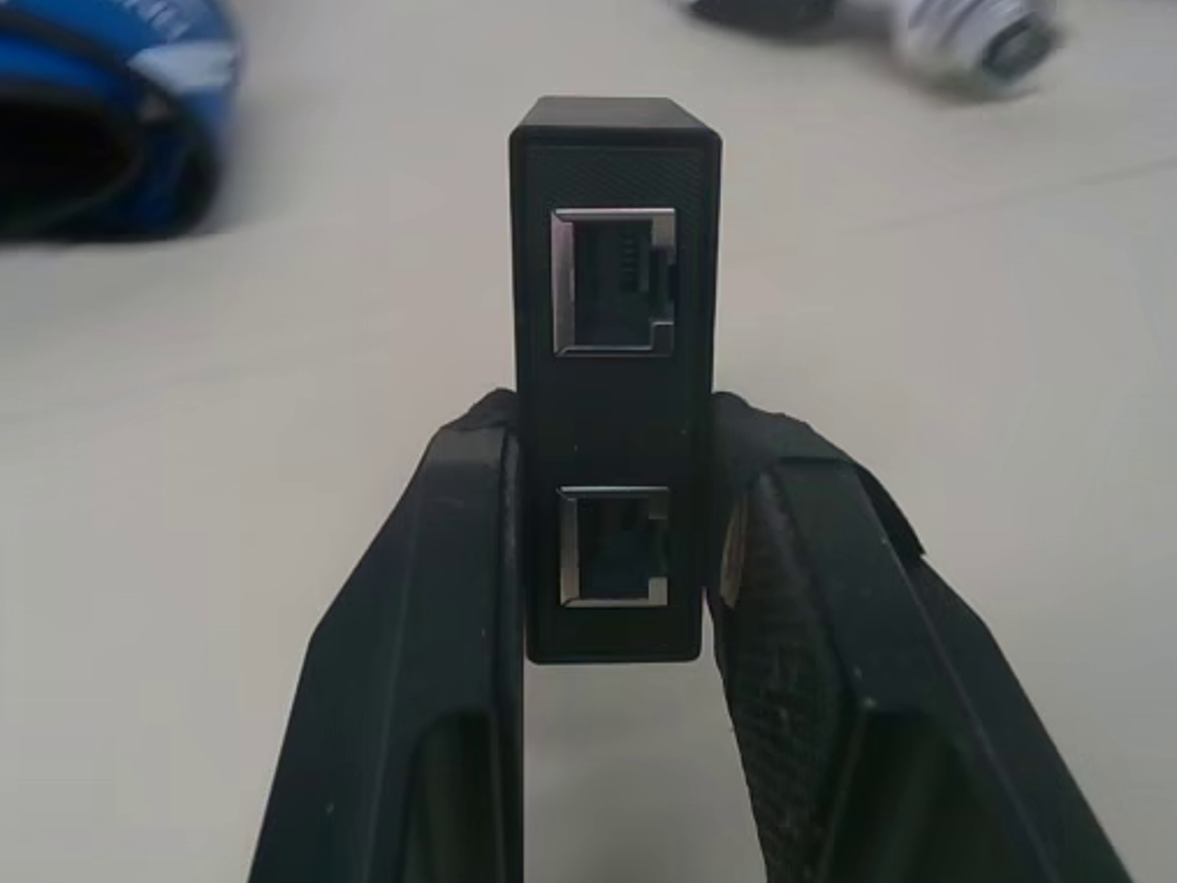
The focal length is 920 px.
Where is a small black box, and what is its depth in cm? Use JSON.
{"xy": [617, 177], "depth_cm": 8.2}
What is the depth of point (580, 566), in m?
0.089
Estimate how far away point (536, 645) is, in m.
0.091
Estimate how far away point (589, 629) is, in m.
0.090
